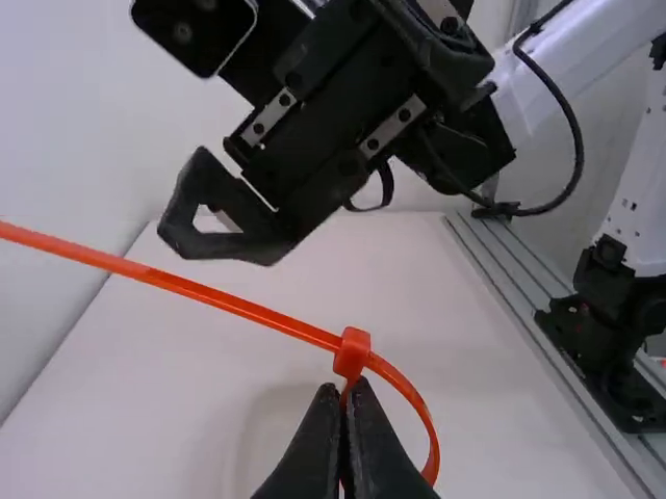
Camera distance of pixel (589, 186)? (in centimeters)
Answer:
It's 97.5 cm away.
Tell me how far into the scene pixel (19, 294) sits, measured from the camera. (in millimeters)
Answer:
Approximately 516 mm.
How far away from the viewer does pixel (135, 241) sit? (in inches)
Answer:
Somewhere near 33.6 in.
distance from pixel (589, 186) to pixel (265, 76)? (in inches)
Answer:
Estimated: 39.6 in.
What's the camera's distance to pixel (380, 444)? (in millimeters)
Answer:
It's roughly 64 mm from the lens.
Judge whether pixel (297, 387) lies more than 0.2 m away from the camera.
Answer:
Yes.
